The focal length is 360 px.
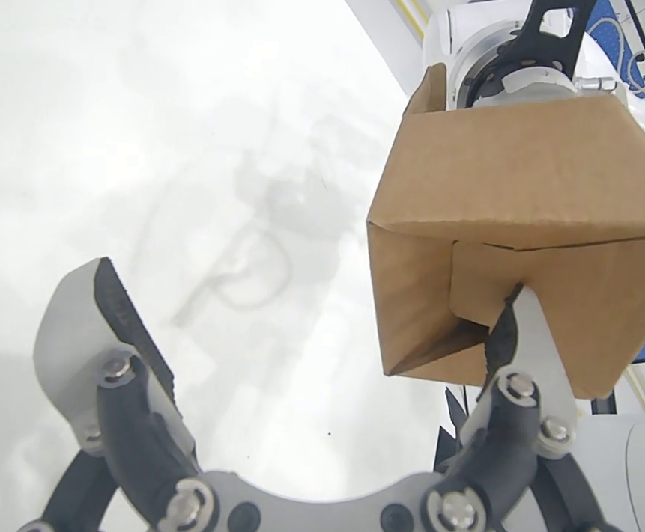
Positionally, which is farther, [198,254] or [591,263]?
[198,254]

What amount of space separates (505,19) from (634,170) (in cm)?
21.6

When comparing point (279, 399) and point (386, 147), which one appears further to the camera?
point (386, 147)

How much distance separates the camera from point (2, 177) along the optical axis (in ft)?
0.643

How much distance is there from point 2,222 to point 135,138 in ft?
0.348

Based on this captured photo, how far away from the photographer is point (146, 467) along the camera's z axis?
62 millimetres

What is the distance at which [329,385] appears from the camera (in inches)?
12.99

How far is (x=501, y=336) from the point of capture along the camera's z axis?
104 mm

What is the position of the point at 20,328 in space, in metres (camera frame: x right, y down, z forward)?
(-0.160, 0.033, 0.184)

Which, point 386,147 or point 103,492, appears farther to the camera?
point 386,147

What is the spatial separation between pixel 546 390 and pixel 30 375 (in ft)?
0.758

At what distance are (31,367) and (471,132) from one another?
236mm

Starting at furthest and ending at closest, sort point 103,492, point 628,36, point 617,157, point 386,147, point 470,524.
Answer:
point 628,36, point 386,147, point 617,157, point 103,492, point 470,524

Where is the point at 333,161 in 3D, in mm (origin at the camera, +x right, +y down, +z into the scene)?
(13, -125, 429)

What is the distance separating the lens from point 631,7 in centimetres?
211.2

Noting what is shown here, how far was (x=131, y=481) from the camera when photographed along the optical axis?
6.1 cm

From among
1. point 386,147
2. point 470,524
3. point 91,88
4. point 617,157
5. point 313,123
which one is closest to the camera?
point 470,524

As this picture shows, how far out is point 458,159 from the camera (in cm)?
11.3

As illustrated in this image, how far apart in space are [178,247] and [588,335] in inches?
9.69

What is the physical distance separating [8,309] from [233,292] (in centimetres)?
14.0

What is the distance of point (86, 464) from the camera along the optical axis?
0.245 ft

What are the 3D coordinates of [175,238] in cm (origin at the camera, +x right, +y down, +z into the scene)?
(-10.8, -2.0, 26.3)

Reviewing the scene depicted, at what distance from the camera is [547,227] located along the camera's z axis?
8.8cm
